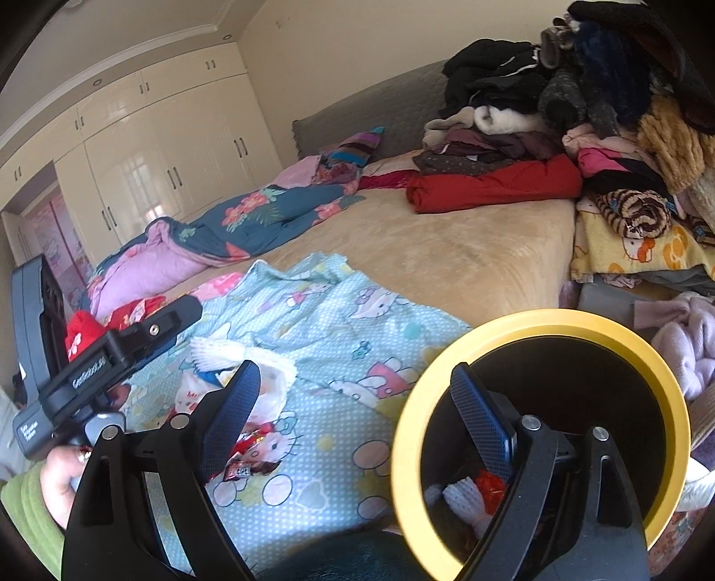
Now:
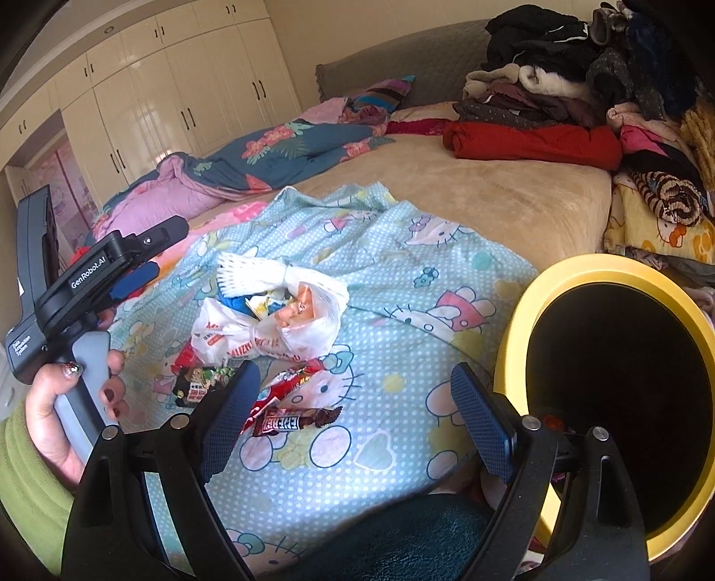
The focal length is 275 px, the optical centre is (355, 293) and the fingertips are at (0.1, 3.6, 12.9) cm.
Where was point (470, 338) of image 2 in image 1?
[393, 404]
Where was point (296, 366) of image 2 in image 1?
[252, 429]
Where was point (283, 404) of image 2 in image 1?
[244, 457]
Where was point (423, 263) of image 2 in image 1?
[360, 337]
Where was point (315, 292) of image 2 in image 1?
[262, 371]
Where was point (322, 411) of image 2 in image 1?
[269, 464]
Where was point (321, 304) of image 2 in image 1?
[265, 381]
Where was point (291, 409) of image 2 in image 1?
[250, 461]
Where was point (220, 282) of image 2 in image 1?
[195, 360]
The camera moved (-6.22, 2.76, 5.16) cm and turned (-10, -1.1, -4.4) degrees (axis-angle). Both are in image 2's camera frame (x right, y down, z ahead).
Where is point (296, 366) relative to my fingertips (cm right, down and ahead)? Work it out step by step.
Match in image 1: (252, 429)
Lens distortion: too large to triangulate
Depth by eye ≈ 21.7 cm
Right of the camera ≈ -4.9 cm
Down from the camera ≈ 6.0 cm
Offset = (right, down, depth) - fingertips = (-4.9, 6.0, 21.7) - (0.1, 3.6, 12.9) = (-5.0, 2.4, 8.8) cm
Between the fingers? no
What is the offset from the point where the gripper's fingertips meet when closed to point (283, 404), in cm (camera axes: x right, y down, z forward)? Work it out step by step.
Match in image 1: (244, 457)
Lens distortion: too large to triangulate
Depth by eye ≈ 20.7 cm
Right of the camera ≈ -5.9 cm
Down from the camera ≈ 9.1 cm
Offset = (right, down, depth) - fingertips = (-5.9, 9.1, 20.7) - (0.1, 3.6, 12.9) = (-6.0, 5.5, 7.8) cm
Between the fingers? no
